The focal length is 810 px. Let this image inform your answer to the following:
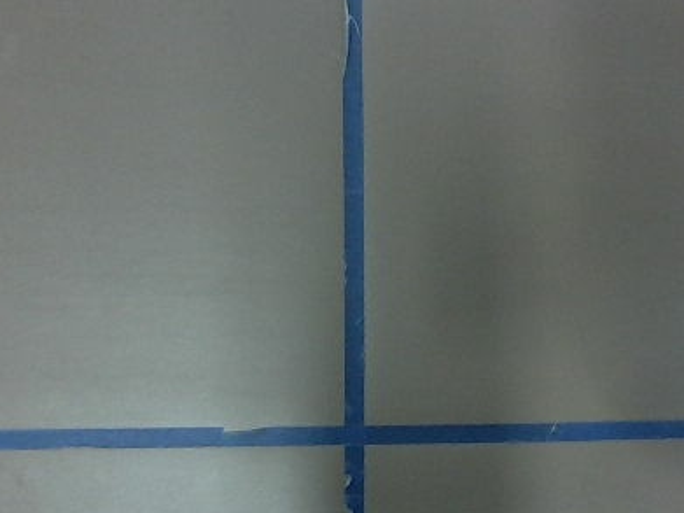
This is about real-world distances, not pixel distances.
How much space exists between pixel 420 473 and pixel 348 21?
22.4cm

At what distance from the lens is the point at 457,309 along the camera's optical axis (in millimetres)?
400

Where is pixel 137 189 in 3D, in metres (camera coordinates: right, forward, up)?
(-0.097, 0.400, 0.031)

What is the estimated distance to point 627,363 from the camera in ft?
1.31

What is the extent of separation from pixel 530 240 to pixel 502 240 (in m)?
0.01

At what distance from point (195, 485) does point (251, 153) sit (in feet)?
0.54

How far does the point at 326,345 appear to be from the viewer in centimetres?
40.1

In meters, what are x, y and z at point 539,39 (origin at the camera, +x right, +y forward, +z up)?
(0.098, 0.399, 0.107)

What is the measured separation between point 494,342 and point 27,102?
250 millimetres

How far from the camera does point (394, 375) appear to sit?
401 millimetres

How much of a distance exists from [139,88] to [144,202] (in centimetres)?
5.3

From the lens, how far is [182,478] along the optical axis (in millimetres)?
400

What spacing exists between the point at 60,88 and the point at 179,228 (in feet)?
0.28

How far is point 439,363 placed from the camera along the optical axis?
401 millimetres

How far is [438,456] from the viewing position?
0.40 metres

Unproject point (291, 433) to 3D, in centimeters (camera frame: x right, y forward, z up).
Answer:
(-2.5, 40.1, -8.7)

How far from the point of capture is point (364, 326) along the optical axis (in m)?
0.40

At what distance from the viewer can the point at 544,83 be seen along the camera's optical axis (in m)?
0.40
